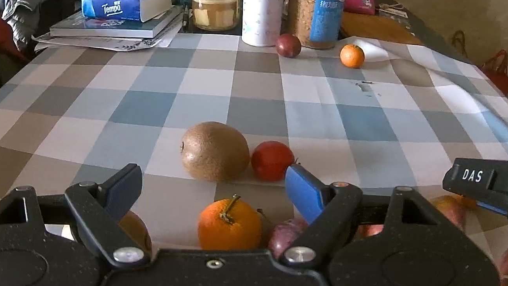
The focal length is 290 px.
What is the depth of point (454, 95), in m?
0.337
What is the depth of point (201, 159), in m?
0.213
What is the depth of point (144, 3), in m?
0.488
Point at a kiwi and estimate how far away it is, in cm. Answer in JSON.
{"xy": [214, 150], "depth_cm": 21.3}
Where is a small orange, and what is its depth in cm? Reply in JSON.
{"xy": [229, 224], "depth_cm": 16.9}
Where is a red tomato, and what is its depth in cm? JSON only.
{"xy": [272, 157], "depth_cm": 22.6}
